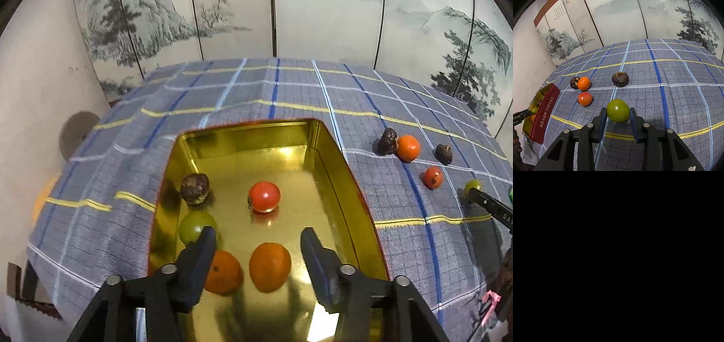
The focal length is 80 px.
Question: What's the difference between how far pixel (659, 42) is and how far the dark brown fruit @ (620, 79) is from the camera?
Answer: 172 mm.

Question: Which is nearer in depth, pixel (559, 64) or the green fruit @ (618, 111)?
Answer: The green fruit @ (618, 111).

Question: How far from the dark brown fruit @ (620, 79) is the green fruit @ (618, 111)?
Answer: 88 mm.

